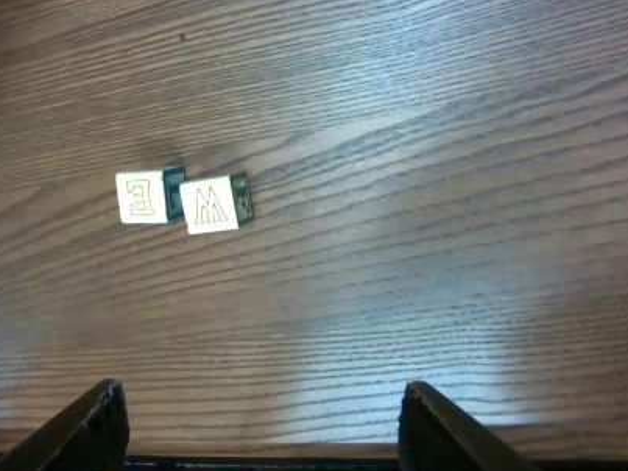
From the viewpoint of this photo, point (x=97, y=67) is 30.0 centimeters away.
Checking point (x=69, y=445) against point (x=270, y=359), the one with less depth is point (x=69, y=445).
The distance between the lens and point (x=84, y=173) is 31.8 centimeters.
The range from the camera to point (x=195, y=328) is 32.8 centimeters.
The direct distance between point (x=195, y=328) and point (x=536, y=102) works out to 23.6 centimeters.
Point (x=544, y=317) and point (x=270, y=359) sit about 15.9 centimeters from each other.
